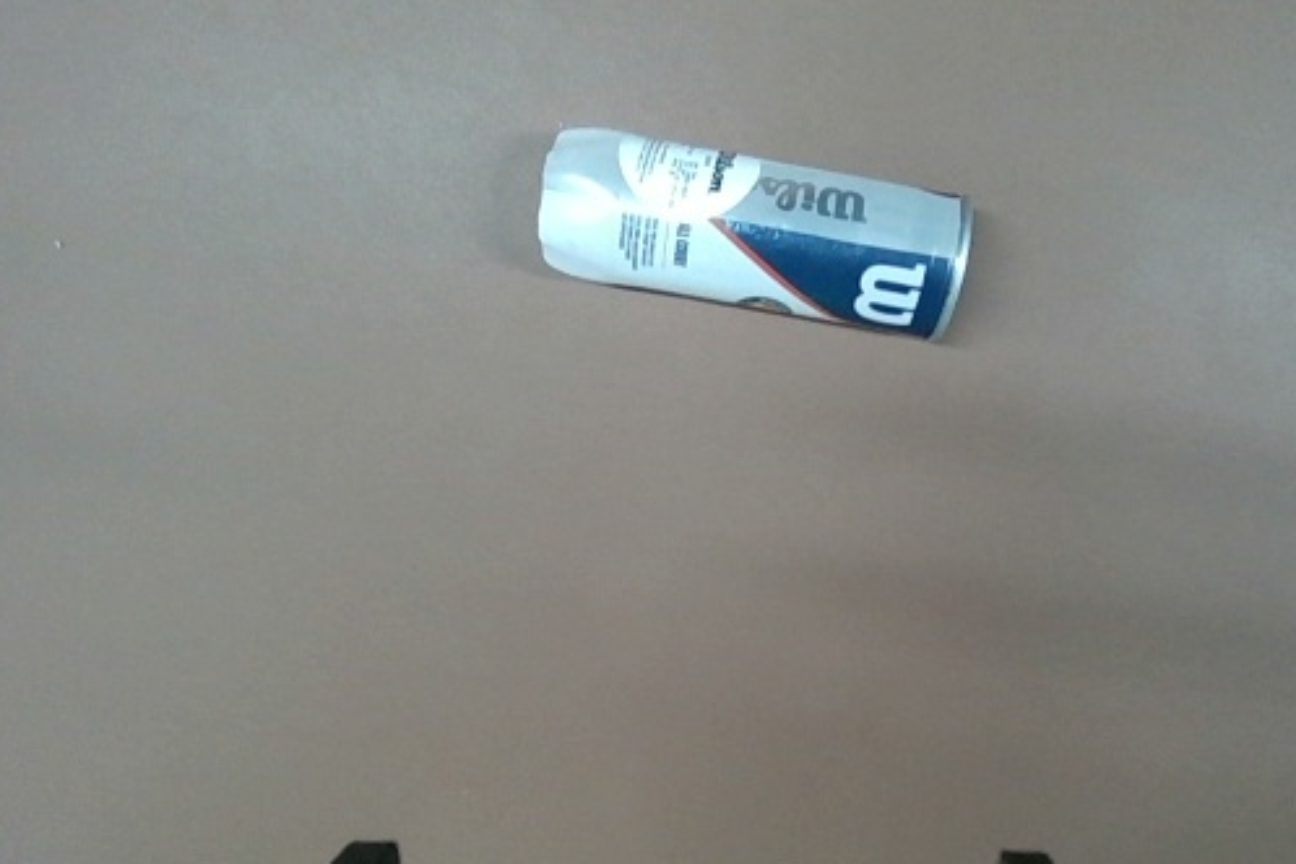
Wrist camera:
(1) Can you estimate how wide the can at (724, 227) actually is?
(1) 36 millimeters
(2) 72 millimeters
Solution: 2
(2) The can at (724, 227), length end to end?
(1) 110 millimeters
(2) 209 millimeters
Solution: 2
(3) Give the depth of the can at (724, 227) relative to the camera.
(1) 331 millimeters
(2) 718 millimeters
(3) 487 millimeters
(4) 225 millimeters
Solution: 3
